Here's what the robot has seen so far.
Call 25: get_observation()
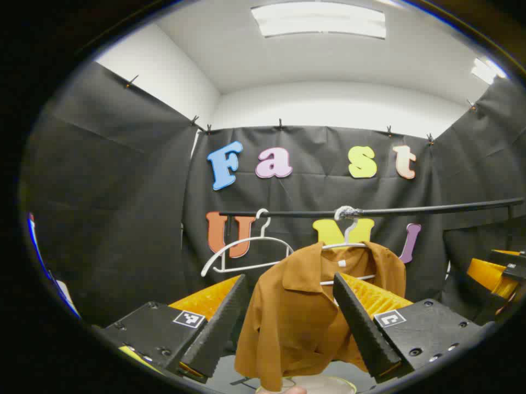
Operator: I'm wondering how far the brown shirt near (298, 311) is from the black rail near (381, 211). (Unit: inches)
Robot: 10.6 inches
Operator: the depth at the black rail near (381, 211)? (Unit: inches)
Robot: 10.7 inches
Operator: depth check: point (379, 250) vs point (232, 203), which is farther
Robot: point (232, 203)
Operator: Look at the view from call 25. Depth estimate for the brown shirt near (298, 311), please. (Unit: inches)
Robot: 9.9 inches
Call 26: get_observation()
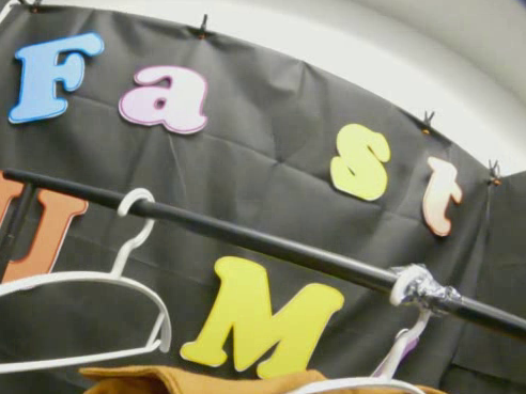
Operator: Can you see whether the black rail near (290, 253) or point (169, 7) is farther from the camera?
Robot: point (169, 7)
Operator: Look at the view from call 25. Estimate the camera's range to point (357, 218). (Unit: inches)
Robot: 12.0 inches
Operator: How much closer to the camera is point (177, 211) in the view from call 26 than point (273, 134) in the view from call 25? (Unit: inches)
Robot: 30.2 inches
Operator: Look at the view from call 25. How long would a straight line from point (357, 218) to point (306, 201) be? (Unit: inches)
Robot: 21.7 inches
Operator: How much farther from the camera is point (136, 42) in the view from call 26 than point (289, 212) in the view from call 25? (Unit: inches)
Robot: 14.4 inches
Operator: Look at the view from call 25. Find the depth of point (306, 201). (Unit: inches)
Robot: 33.7 inches
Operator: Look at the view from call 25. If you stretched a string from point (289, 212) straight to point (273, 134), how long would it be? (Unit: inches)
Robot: 30.8 inches
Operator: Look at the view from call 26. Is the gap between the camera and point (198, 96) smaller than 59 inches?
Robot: yep
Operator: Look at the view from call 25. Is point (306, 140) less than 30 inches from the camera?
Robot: nope
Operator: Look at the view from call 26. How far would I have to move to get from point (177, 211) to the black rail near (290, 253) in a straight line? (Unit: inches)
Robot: 3.8 inches
